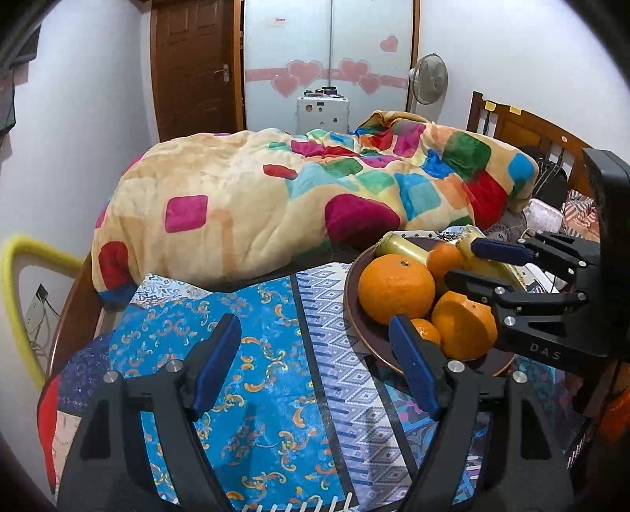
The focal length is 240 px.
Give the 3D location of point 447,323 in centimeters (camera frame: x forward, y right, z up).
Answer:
(15.8, 9.9, -5.2)

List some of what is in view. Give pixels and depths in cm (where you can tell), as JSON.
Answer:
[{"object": "yellow foam tube", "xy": [9, 298]}, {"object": "bulky quilt", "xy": [276, 204], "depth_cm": 44.4}, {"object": "plate", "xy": [351, 303], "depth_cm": 20.9}, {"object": "blue patterned cloth", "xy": [256, 374], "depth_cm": 17.1}]

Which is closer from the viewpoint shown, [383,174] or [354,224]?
[354,224]

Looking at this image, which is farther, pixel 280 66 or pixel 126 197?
pixel 280 66

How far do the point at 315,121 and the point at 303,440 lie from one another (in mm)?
1678

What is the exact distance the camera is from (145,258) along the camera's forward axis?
40.6 cm

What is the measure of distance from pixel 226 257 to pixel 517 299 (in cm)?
39.0

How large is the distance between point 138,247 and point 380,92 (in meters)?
2.104

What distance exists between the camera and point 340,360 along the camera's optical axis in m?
0.184

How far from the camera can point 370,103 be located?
1.753 metres

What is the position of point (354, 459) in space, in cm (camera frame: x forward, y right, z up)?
(11.8, 2.6, -14.0)

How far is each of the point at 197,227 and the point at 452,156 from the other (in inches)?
28.18

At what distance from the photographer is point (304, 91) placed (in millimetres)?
1604

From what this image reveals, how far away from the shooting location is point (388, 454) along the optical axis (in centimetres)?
11.9

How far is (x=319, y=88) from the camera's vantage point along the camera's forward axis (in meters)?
1.610

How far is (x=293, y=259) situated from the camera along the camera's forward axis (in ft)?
1.337

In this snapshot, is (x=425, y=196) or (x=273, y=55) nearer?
(x=425, y=196)

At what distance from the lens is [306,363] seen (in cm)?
18.3
